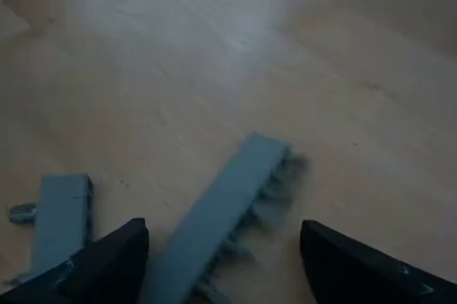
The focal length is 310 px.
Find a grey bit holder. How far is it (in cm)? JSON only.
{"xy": [246, 196], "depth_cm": 11.4}
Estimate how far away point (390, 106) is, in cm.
14.3
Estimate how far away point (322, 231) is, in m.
0.092
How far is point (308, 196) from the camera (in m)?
0.122
